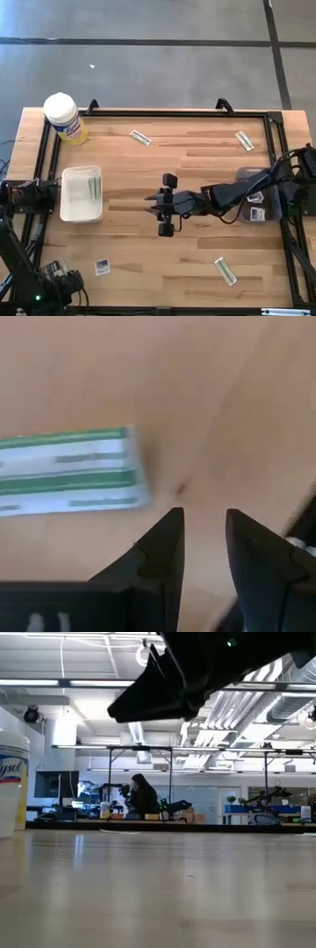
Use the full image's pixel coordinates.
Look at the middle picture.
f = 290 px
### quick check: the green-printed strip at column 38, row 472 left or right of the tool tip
left

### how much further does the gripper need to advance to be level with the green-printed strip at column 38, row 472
0.015 m

